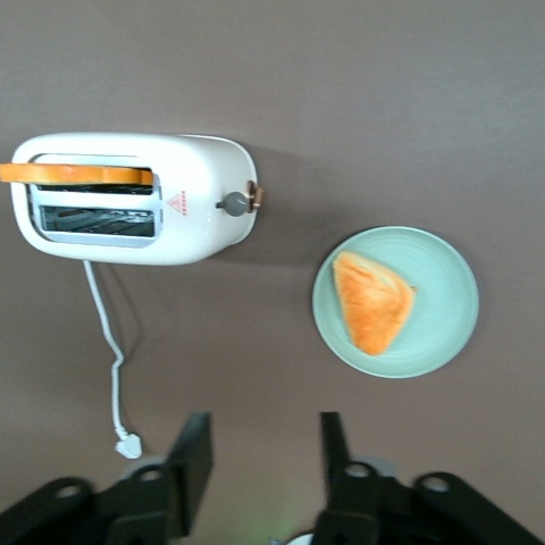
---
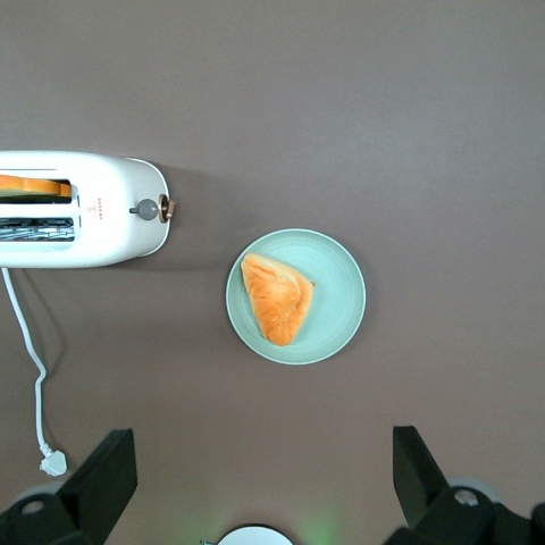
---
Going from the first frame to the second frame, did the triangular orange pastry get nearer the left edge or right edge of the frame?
left edge
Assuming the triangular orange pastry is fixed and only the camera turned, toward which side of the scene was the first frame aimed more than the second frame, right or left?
left
